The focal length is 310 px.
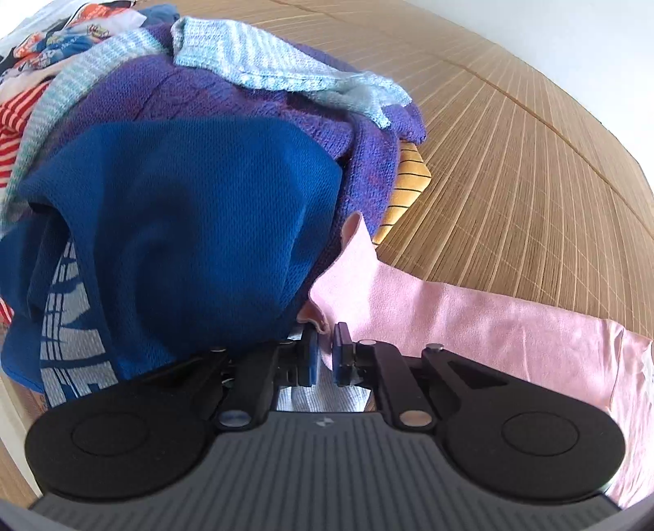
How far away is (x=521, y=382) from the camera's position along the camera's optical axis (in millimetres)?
67

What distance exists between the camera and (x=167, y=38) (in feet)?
0.542

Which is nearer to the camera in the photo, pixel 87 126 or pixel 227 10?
pixel 87 126

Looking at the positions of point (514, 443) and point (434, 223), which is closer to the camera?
point (514, 443)

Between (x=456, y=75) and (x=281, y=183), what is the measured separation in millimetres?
575

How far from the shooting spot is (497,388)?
0.066 m

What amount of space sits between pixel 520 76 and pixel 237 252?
3.459ft

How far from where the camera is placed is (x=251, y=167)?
0.425 feet

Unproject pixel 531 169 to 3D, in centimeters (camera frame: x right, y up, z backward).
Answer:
(30.0, 13.5, -37.0)

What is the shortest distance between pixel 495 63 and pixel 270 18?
0.664 m

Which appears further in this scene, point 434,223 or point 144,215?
point 434,223

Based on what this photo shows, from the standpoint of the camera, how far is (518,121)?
46.6 cm

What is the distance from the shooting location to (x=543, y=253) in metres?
0.280

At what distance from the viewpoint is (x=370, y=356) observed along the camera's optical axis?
10.1 cm

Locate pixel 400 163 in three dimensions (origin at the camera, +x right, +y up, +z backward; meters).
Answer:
(0.064, 0.087, -0.265)

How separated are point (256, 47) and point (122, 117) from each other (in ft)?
0.406

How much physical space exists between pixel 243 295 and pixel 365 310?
0.323ft

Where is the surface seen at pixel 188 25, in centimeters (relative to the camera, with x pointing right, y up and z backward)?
(-10.5, 17.5, -16.0)

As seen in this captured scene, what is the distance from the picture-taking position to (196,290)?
0.120m

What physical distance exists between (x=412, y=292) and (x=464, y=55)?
760 millimetres

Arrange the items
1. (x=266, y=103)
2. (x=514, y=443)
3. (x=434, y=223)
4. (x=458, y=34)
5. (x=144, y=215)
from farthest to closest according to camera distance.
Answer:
(x=458, y=34) > (x=434, y=223) > (x=266, y=103) > (x=144, y=215) > (x=514, y=443)

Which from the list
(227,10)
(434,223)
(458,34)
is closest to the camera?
(434,223)

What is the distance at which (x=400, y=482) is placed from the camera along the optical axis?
43 millimetres
